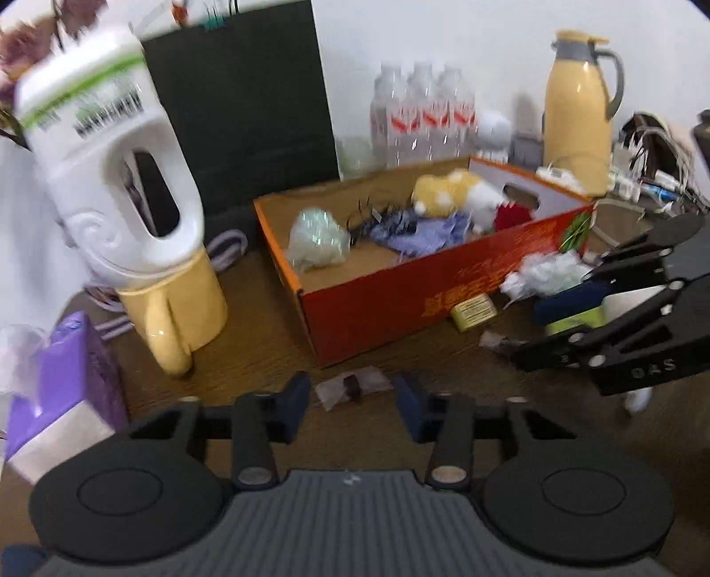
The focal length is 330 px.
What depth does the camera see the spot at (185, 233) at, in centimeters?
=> 26.0cm.
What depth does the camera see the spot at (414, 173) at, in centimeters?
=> 43.1cm.
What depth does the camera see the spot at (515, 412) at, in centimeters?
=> 8.4cm.
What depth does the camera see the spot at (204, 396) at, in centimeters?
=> 23.3cm.
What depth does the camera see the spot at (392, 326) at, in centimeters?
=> 24.5cm.
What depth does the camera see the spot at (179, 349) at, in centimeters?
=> 22.0cm.
